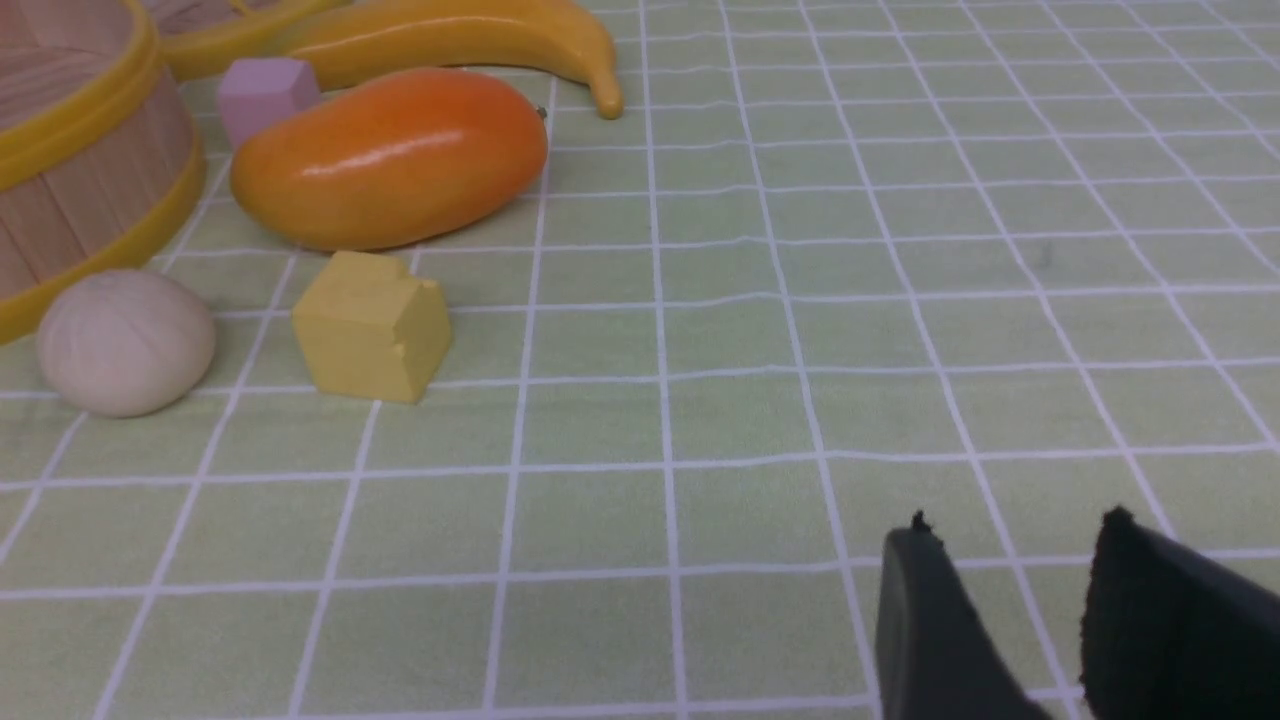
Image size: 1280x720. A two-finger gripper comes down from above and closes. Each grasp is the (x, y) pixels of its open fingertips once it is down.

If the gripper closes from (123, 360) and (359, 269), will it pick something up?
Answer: No

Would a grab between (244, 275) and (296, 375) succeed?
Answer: No

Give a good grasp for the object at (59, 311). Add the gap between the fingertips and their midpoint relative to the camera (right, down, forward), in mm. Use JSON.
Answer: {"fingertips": [[23, 410], [247, 319]], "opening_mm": 73, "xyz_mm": [-176, -5, 309]}

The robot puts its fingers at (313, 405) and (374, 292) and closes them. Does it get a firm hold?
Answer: Yes

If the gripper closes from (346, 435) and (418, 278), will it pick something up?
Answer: Yes

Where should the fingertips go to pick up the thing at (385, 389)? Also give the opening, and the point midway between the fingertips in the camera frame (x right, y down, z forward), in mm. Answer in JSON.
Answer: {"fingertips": [[258, 347], [488, 385]], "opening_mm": 84, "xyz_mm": [-97, -3, 306]}

